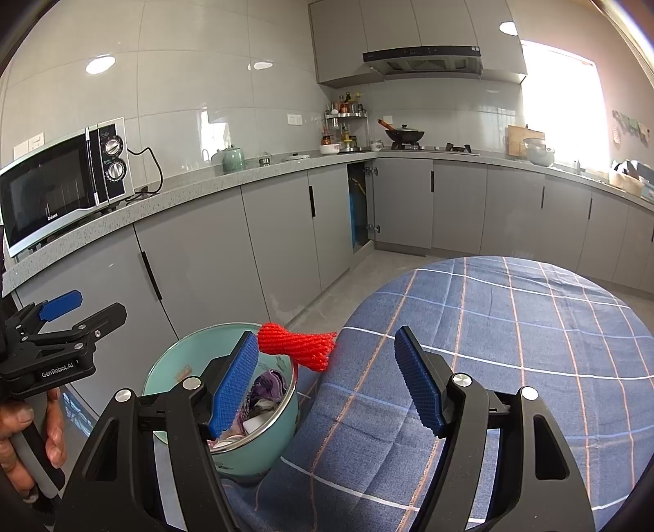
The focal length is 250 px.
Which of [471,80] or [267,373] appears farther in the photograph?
[471,80]

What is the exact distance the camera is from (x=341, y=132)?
215.5cm

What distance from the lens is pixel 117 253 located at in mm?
483

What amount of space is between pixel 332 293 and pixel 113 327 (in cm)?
139.5

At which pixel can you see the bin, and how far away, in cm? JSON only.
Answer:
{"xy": [180, 368], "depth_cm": 33.0}

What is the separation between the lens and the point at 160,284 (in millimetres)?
611

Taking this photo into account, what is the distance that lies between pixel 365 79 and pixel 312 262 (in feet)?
5.892

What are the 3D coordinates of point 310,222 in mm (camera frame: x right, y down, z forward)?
(-60, -216, 1197)

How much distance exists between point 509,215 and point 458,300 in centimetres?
151.6

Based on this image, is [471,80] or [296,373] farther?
[471,80]

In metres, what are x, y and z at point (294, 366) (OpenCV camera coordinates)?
(-0.033, 0.114, 0.274)

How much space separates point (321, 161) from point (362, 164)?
30.10 inches

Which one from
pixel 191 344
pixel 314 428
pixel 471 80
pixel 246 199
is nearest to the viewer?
pixel 314 428

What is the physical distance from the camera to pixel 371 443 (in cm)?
16.9

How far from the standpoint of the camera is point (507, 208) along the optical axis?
1.332 meters

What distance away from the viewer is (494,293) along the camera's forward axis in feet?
1.121

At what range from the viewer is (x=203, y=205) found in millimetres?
694

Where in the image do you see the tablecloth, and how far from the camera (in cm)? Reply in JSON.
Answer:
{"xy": [511, 348], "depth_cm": 23.9}

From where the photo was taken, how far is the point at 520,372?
204mm

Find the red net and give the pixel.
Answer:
[296, 346]
